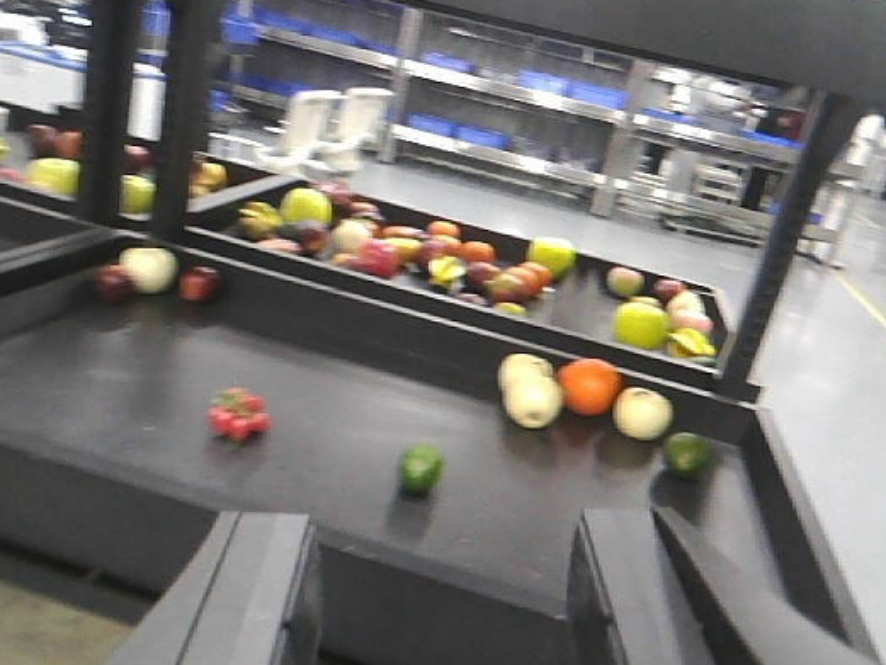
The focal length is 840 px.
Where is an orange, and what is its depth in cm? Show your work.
Position in the image: (589, 380)
Edge pixels: (583, 358), (599, 413)
Apparent span = √((599 - 583)² + (413 - 358)²) = 57 px
Physical span ≈ 9.1 cm
Depth = focal length · physical span / apparent span = 840 · 9.1 / 57 = 134.1 cm
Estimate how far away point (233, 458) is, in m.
0.985
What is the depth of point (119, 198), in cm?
154.1
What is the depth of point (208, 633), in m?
0.095
